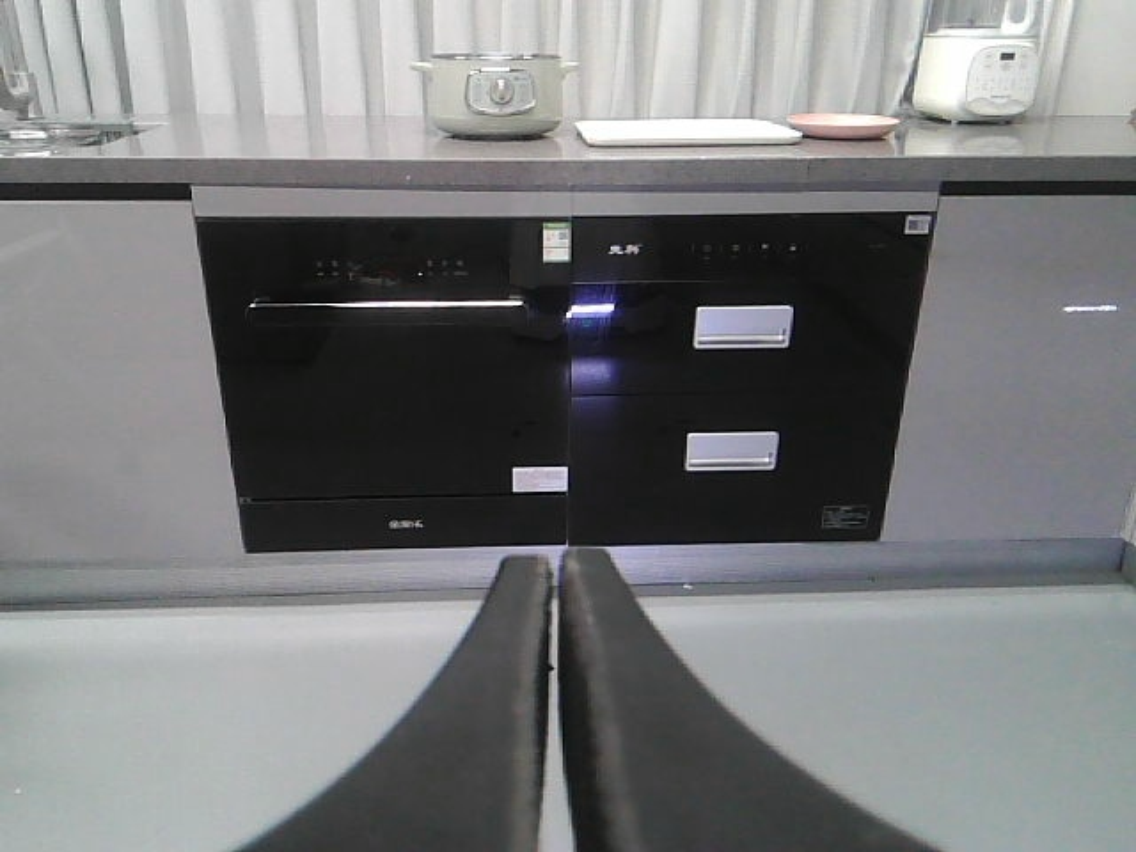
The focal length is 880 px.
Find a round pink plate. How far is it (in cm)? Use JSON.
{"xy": [842, 126], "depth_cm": 154.9}
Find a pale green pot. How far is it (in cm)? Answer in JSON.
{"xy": [497, 93], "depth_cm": 149.5}
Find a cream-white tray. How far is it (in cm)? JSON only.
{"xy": [691, 130], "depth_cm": 163.2}
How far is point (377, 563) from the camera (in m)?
1.644
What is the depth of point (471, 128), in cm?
153.6
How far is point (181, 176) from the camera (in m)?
1.349
